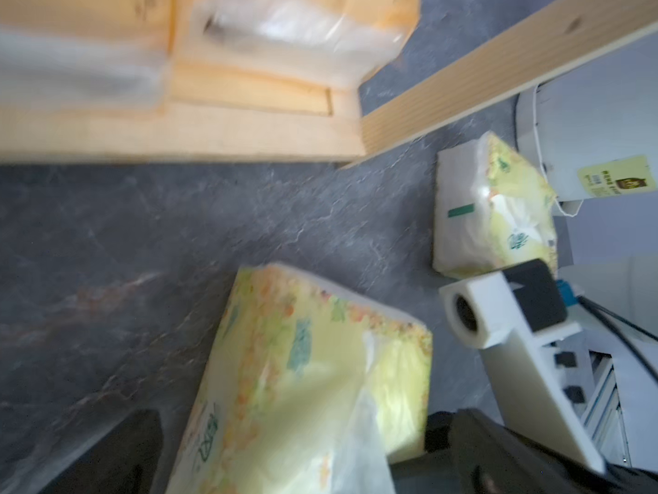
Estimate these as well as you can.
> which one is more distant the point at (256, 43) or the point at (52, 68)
the point at (256, 43)
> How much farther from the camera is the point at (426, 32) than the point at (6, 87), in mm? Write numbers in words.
two hundred one millimetres
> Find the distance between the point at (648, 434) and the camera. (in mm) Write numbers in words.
five hundred twenty-two millimetres
